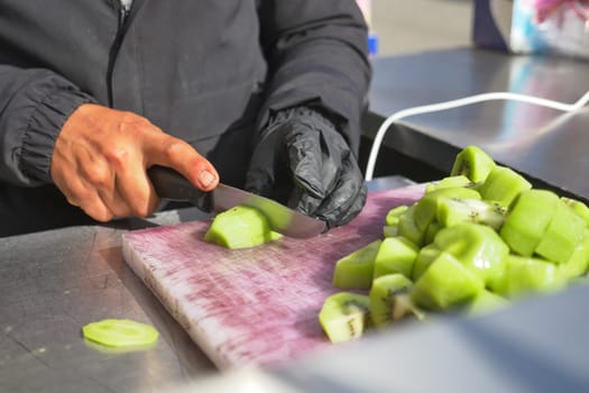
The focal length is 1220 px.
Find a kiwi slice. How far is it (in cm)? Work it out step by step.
Location: (240, 228)
Opposite edges: (206, 231), (279, 234)
Size in the image = √((279 − 206)² + (234 − 231)²) = 73 px
Physical size ≈ 7.1 cm
Distance from the camera = focal length × physical size ÷ size in the image = 1220 × 7.1 ÷ 73 = 118.7 cm
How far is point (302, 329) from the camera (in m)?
1.049
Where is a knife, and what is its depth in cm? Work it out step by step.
Location: (232, 199)
Opposite edges: (149, 176), (324, 228)
Size in the image = √((324 − 149)² + (228 − 176)²) = 183 px
Physical size ≈ 18.3 cm
Distance from the camera = focal length × physical size ÷ size in the image = 1220 × 18.3 ÷ 183 = 122.0 cm
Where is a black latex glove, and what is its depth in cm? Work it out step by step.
Location: (307, 167)
Opposite edges: (265, 129), (358, 212)
Size in the image = √((358 − 265)² + (212 − 129)²) = 125 px
Physical size ≈ 12.8 cm
Distance from the camera = focal length × physical size ÷ size in the image = 1220 × 12.8 ÷ 125 = 124.9 cm
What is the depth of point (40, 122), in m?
1.251
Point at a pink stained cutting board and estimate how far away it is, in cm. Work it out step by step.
Location: (252, 284)
Opposite edges: (160, 300), (421, 194)
Size in the image = √((421 − 160)² + (300 − 194)²) = 282 px
Physical size ≈ 25.7 cm
Distance from the camera = focal length × physical size ÷ size in the image = 1220 × 25.7 ÷ 282 = 111.2 cm
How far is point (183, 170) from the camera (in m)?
1.210
